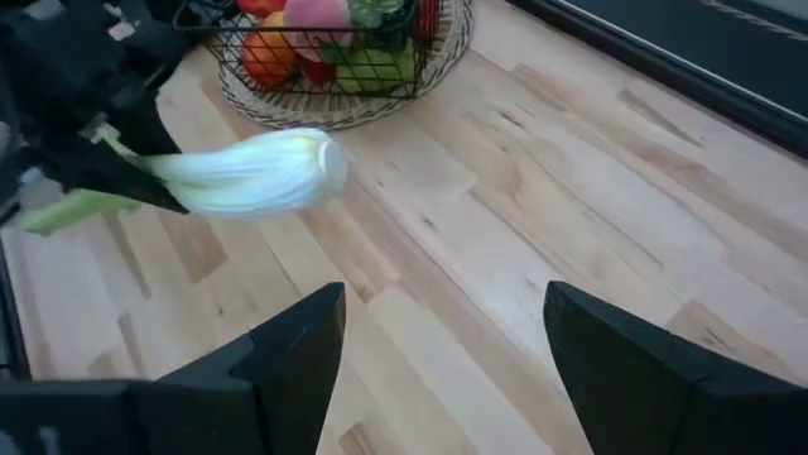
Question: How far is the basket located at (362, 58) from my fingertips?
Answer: about 40.6 cm

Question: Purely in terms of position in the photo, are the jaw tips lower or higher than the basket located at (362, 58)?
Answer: lower

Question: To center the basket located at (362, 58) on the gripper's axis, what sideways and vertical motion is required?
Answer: left 6.4 cm and up 7.2 cm

